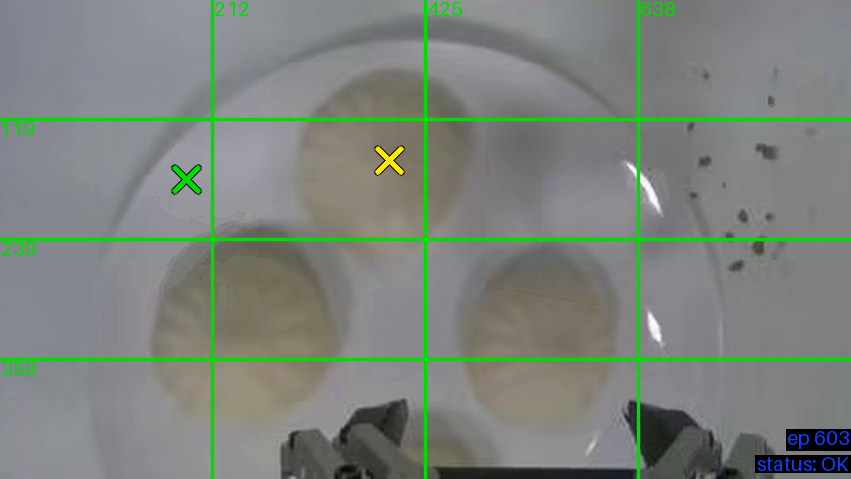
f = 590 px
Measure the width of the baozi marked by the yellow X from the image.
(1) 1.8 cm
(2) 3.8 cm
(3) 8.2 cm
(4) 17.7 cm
(3)
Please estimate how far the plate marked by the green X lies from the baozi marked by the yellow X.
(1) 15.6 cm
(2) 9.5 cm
(2)
